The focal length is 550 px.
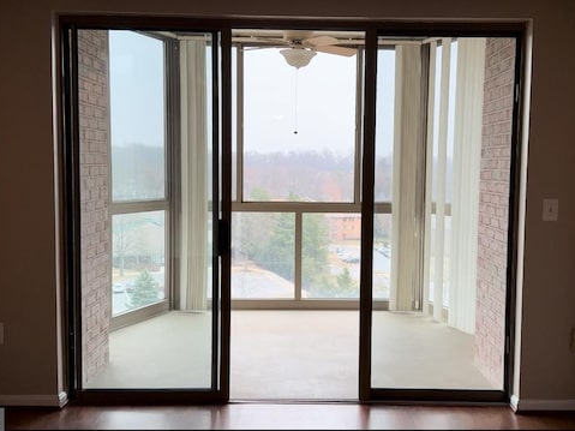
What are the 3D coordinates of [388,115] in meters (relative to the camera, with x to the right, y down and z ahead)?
(0.57, -0.57, 3.09)

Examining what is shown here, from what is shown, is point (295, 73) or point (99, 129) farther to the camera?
point (295, 73)

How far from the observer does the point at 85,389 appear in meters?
3.21

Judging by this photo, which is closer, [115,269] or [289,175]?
[115,269]

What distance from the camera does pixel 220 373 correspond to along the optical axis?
318cm

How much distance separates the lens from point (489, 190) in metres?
3.30

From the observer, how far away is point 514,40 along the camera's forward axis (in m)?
3.00

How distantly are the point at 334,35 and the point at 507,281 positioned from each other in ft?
9.33

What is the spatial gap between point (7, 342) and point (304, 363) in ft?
6.14

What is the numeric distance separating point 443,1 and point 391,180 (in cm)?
106

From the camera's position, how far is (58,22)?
302 centimetres

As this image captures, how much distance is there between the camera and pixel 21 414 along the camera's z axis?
118 inches

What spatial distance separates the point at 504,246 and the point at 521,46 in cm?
113

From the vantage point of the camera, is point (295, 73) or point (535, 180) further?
point (295, 73)

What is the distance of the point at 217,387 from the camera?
3190 millimetres

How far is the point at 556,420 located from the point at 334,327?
7.41 ft

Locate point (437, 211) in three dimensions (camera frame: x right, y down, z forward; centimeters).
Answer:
(99, -2, 357)

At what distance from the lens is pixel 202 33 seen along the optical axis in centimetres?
303

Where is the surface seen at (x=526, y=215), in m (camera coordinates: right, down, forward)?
(1.30, 0.00, 2.93)

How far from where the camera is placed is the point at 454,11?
2865mm

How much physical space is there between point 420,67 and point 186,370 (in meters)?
2.26
